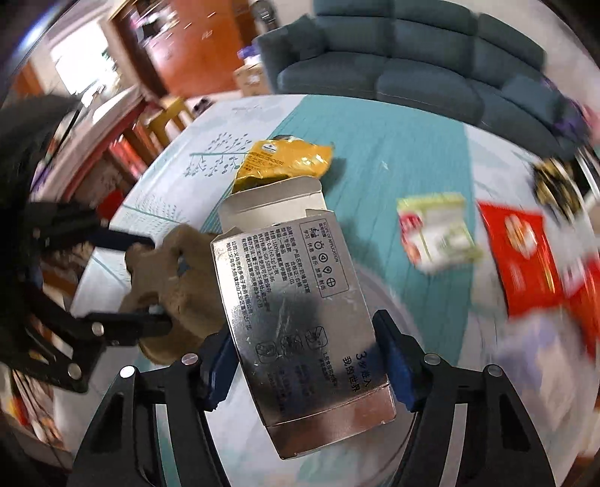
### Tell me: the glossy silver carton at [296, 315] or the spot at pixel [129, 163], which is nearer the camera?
the glossy silver carton at [296, 315]

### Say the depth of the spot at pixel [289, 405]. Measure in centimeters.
8.5 cm

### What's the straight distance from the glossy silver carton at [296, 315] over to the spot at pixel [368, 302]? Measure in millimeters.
45 mm

